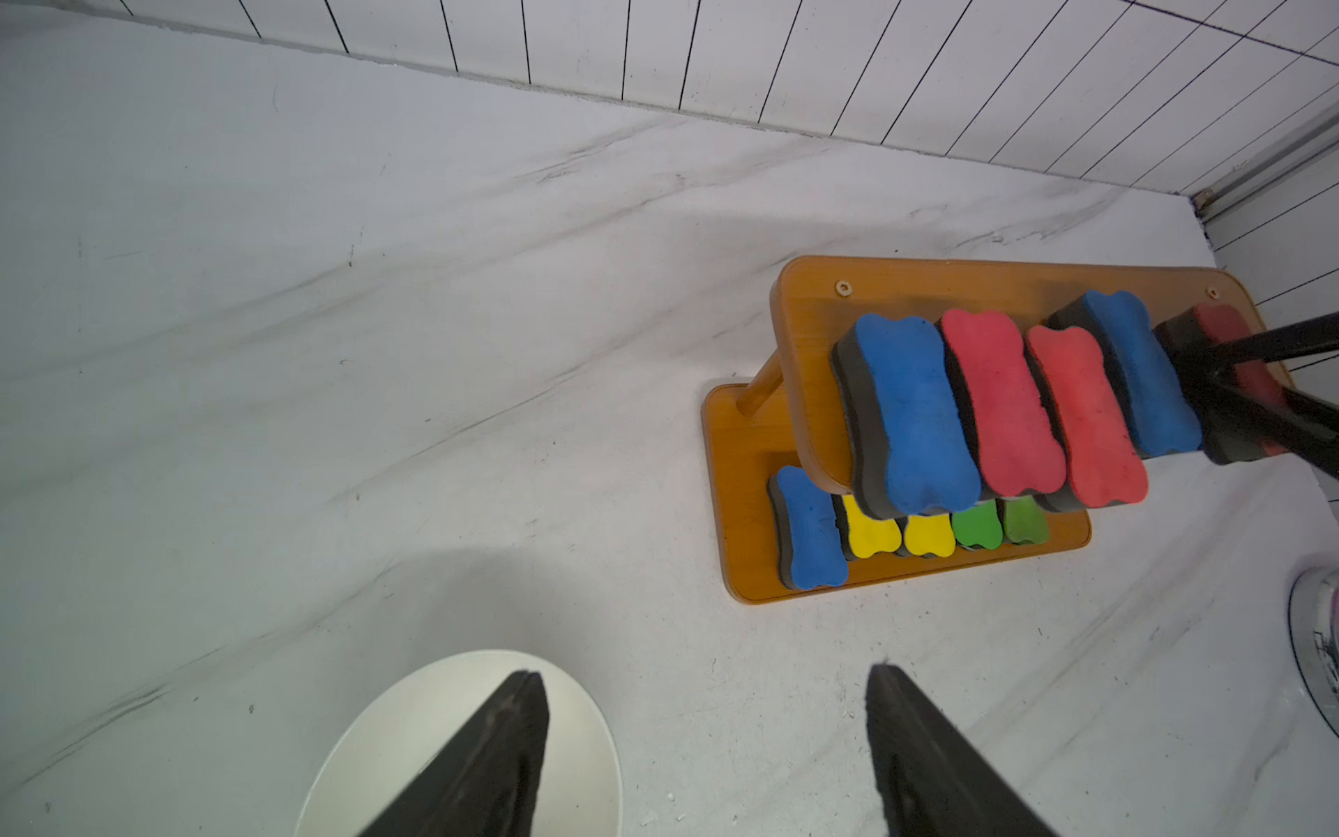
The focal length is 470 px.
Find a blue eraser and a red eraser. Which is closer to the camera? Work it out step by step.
Blue eraser: pixel (811, 562), depth ≈ 27.8 cm
Red eraser: pixel (1020, 455), depth ≈ 17.0 cm
Depths: 17.0 < 27.8
Answer: red eraser
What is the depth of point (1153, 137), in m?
0.50
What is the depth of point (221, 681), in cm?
22.5
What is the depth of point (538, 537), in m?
0.28
